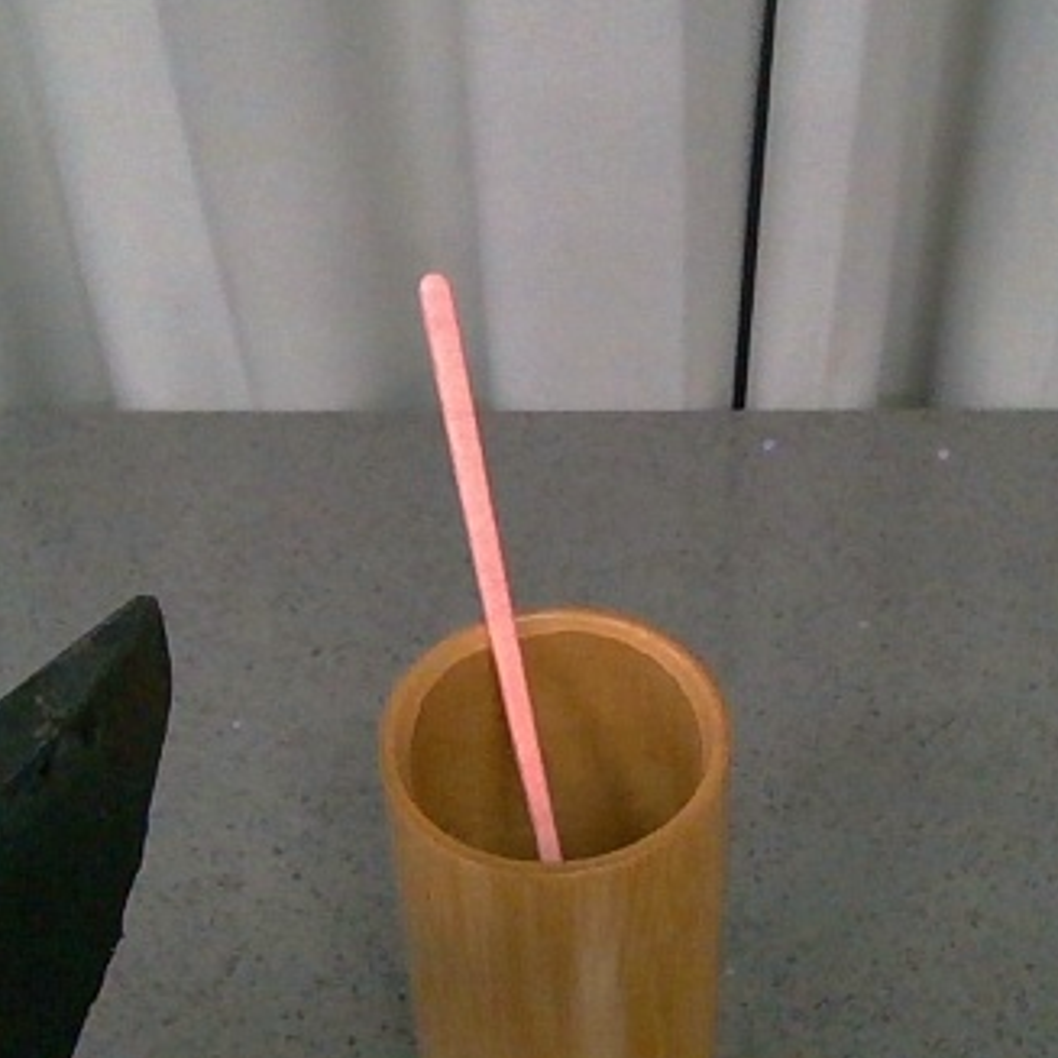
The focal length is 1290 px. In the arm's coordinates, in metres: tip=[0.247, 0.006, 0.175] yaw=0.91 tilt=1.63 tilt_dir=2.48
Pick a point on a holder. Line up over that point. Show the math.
Holder: pixel (554, 914)
Going straight down, the gripper lands: below the image
Gap right in the image: about -0.015 m
Gap up in the image: about 0.102 m
Image right, in the arm's axes = (cos(yaw), sin(yaw)) = (cos(0.91), sin(0.91)) = (0.614, 0.790)
Image up, in the arm's axes = (-sin(yaw), cos(yaw)) = (-0.790, 0.614)
Move = gap right * image right + gap up * image up = -0.015 * (0.614, 0.790) + 0.102 * (-0.790, 0.614) = (-0.090, 0.051) m
New position = tip + move = (0.247, 0.006) + (-0.090, 0.051) = (0.157, 0.057) m
Distance to move = sqrt((-0.090)^2 + 0.051^2) = 0.103 m
Lined up already (within 0.02 m)? 0.103 >= 0.02, so no
